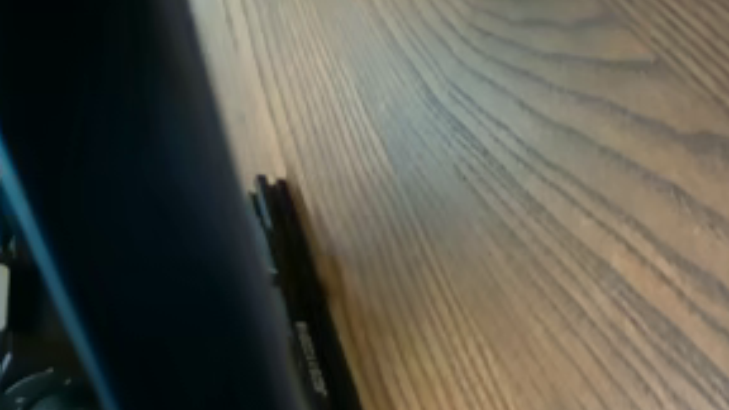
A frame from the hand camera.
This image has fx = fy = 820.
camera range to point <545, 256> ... 0.299 m
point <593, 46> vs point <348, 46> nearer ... point <593, 46>
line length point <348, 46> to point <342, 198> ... 0.090 m
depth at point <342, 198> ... 0.440 m
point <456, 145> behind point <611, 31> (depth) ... 0.066 m
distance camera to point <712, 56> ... 0.254 m
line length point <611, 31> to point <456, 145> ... 0.087 m
